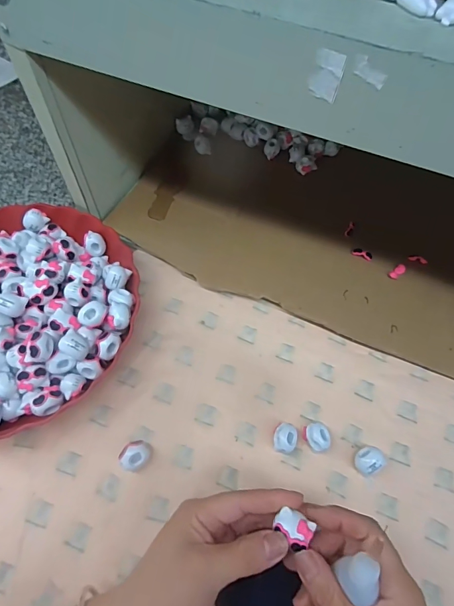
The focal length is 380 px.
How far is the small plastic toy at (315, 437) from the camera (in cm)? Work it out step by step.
Endpoints: (317, 422), (317, 452)
True span ≈ 2.8 cm
Span in the image = 452 - 422 = 30 px
Depth = focal length × true span / span in the image = 380 × 2.8 / 30 = 35.5 cm
